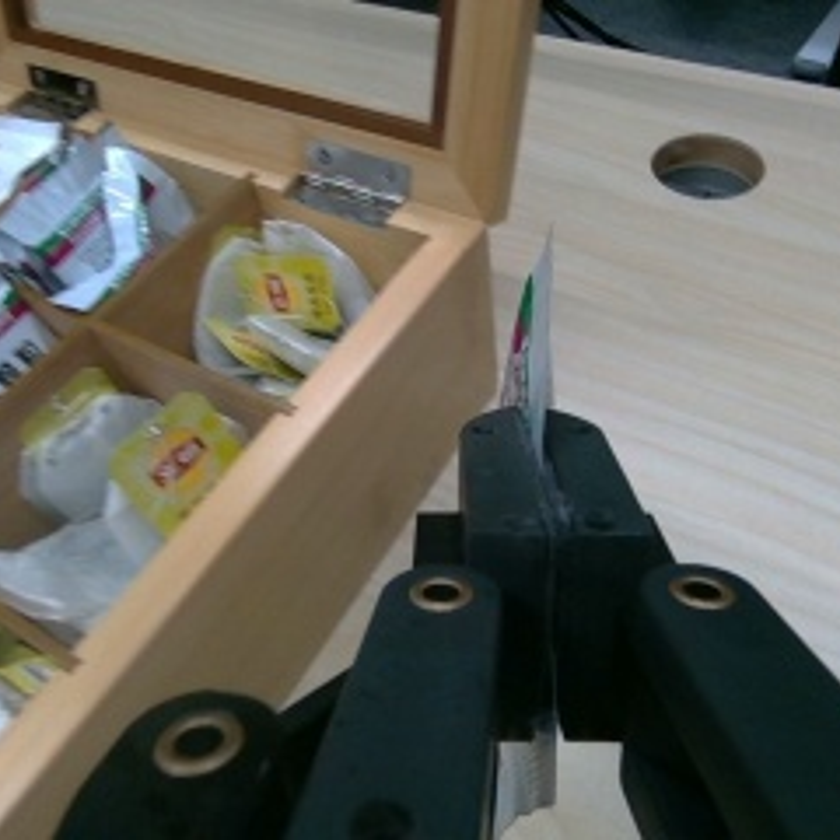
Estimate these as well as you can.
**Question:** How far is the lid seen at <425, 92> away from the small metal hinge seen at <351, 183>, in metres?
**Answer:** Approximately 0.035 m

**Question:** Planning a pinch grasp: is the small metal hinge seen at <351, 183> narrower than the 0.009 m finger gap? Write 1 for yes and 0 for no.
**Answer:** 0

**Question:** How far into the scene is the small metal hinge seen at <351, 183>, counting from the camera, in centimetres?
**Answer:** Approximately 23.4 cm

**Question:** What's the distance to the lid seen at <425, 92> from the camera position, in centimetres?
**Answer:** Approximately 22.2 cm

